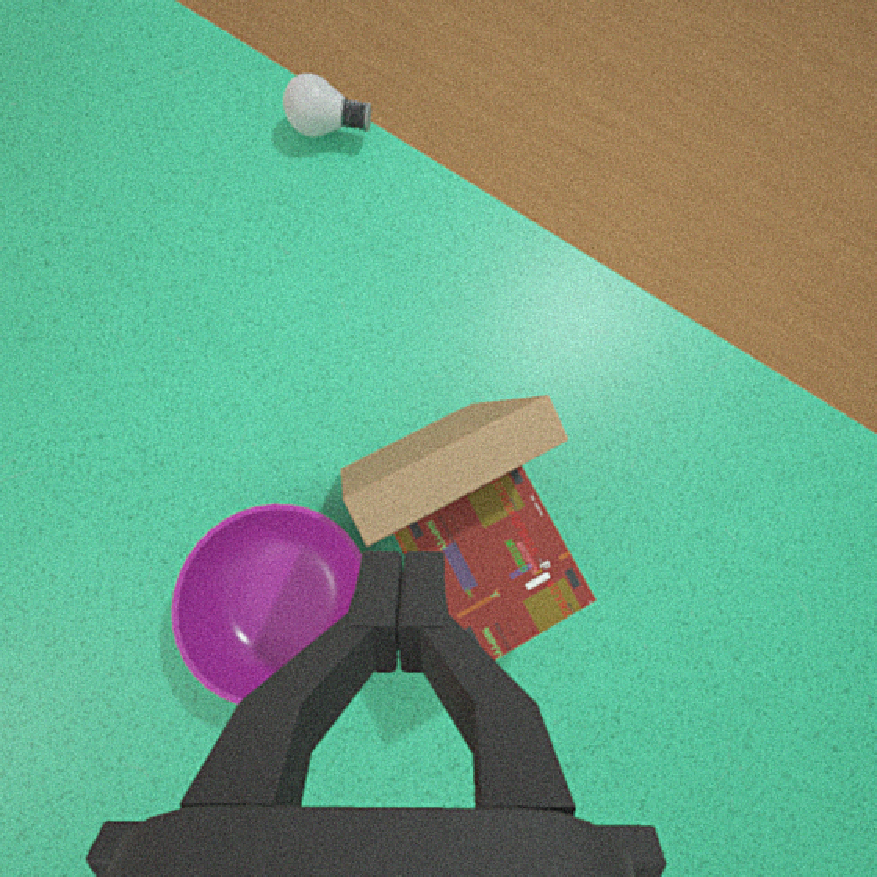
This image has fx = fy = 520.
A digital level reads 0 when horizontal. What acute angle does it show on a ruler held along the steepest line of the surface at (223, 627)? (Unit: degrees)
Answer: 43
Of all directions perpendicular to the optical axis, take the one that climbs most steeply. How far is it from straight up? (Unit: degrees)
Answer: 78
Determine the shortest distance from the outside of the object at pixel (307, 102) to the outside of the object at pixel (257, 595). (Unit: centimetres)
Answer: 23.8
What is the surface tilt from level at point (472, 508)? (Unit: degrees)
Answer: 0
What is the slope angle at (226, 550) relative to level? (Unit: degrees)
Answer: 54
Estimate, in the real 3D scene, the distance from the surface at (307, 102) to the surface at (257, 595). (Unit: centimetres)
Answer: 29.4
